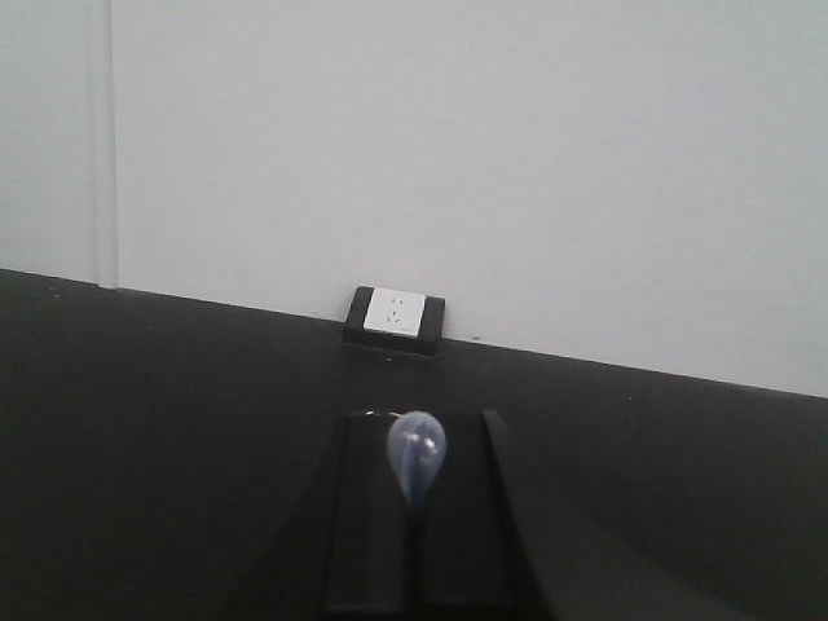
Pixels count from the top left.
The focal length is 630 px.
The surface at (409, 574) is 0.304 m above the table.
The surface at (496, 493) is 0.306 m above the table.
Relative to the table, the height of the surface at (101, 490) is 0.000 m.
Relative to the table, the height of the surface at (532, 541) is 0.310 m.
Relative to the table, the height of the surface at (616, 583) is 0.312 m.
